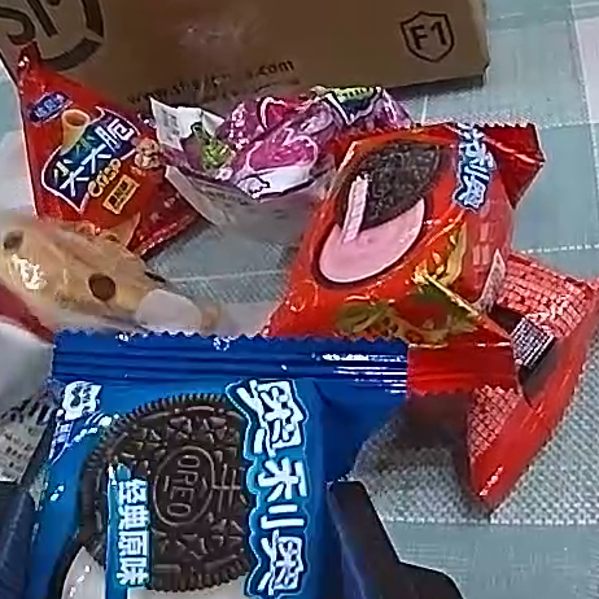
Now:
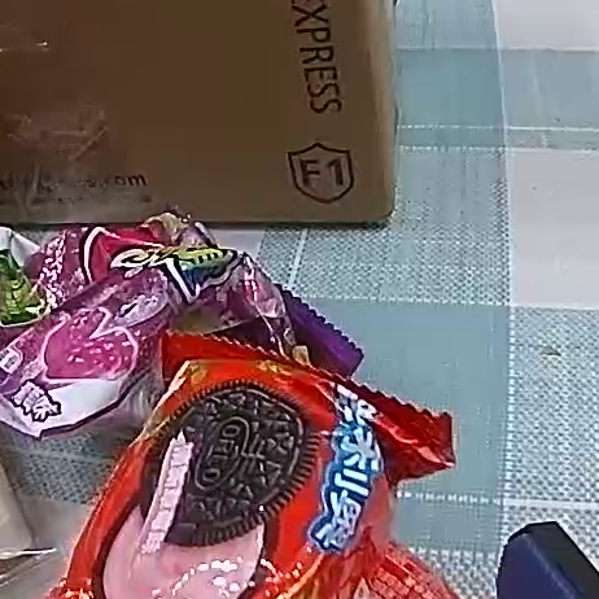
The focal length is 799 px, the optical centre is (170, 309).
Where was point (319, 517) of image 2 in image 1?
[458, 189]
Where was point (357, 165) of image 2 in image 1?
[454, 27]
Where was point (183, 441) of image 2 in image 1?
[360, 180]
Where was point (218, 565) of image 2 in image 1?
[397, 230]
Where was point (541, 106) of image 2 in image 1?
out of view
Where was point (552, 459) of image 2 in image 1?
out of view
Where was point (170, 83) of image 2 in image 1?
out of view
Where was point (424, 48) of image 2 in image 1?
out of view
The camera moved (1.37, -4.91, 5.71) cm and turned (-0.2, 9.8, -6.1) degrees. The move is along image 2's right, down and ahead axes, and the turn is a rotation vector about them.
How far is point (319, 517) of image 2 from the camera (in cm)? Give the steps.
In image 1: (458, 189)
Lens distortion: too large to triangulate
Estimated depth ~ 11.0 cm
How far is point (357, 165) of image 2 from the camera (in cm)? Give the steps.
In image 1: (454, 27)
Lens distortion: too large to triangulate
Estimated depth ~ 21.6 cm
